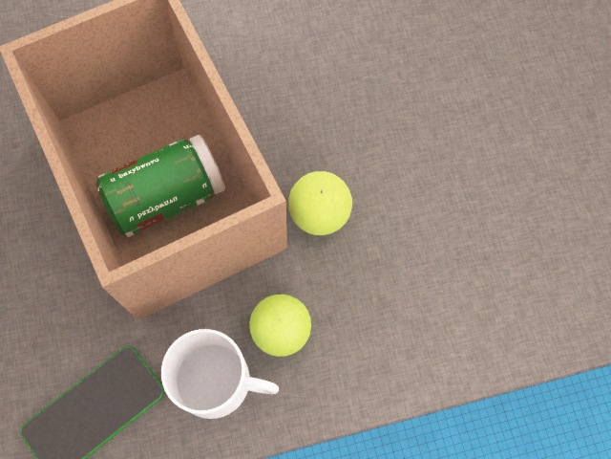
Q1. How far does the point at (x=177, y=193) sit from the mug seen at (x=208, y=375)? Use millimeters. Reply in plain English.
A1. That's roughly 215 millimeters.

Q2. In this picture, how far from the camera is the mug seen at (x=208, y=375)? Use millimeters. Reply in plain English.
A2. Estimated at 830 millimeters.

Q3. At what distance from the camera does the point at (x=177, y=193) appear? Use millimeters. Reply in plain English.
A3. 828 millimeters.

